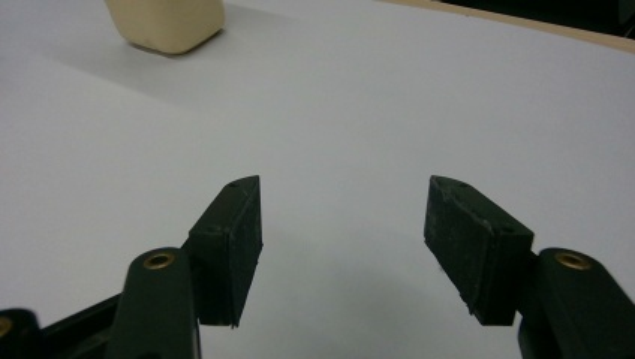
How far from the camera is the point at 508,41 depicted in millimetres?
323

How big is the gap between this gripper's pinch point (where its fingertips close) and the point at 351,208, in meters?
0.077

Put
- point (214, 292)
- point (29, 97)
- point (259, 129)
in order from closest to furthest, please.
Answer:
point (214, 292)
point (259, 129)
point (29, 97)

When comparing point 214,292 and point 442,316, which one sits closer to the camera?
point 214,292

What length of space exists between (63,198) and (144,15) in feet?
0.547

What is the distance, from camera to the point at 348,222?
18.2 cm

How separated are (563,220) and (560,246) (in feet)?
0.064

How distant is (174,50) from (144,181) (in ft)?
0.494

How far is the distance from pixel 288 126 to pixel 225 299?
6.97 inches

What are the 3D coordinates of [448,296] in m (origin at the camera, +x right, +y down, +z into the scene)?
(0.063, 0.056, 0.155)

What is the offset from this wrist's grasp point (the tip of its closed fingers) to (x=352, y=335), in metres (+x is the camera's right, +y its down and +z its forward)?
(0.007, 0.061, 0.031)

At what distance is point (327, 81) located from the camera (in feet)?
0.901

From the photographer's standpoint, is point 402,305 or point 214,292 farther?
point 402,305

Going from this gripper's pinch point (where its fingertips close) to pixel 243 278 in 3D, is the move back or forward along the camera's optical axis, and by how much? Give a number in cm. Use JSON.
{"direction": "back", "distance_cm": 3.3}

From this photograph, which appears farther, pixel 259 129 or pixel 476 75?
pixel 476 75

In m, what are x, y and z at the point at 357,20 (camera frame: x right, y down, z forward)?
(0.045, -0.174, 0.353)

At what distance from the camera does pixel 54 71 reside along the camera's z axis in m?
0.284

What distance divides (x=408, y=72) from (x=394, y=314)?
212 mm

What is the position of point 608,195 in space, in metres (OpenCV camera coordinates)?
(0.178, 0.009, 0.196)

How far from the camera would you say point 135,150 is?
0.719 feet

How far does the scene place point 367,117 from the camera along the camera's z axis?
0.243 m

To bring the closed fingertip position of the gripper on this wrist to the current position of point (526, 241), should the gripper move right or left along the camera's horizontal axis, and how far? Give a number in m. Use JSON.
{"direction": "right", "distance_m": 0.036}

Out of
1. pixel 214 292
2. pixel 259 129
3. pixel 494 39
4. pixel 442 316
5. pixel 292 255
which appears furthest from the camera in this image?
pixel 494 39

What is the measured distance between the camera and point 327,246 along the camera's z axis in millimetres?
172

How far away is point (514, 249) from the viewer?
69mm

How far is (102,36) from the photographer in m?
0.327

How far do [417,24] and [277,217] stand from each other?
27.9cm
